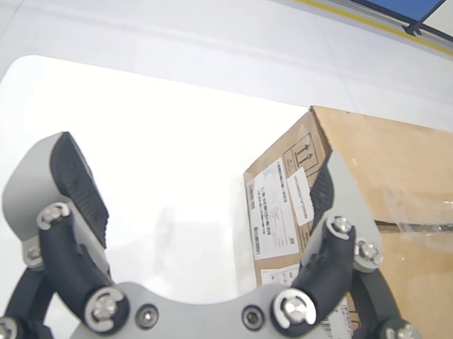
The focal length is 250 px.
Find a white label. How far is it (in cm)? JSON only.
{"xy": [300, 191], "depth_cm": 22.6}
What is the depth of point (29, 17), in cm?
121.4
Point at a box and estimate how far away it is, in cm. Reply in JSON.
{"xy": [431, 162], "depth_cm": 24.0}
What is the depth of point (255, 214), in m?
0.32
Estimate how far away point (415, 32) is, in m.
2.53
